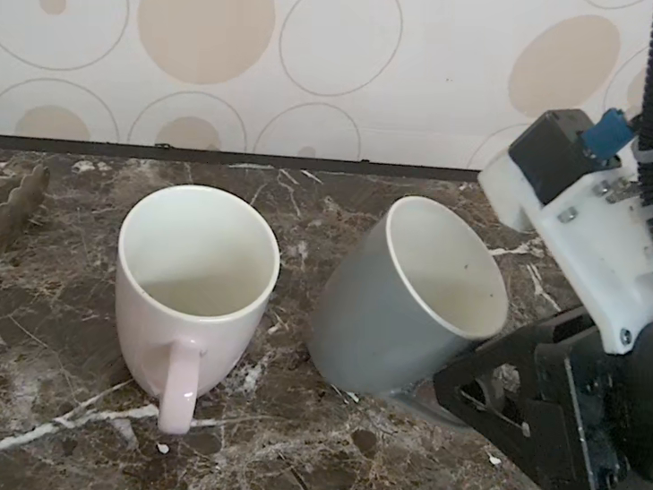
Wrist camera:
Input: How wide is the small white mug located at (196, 245), so I know how far to open the claw? No need to be exact.
Output: 7 centimetres
Input: Give me a length estimate for the small white mug located at (196, 245). No need to be exact.
Output: 11 centimetres
Input: what is distance of the grey ceramic mug located at (411, 300) to the camera
No need to be exact.
Output: 29 centimetres
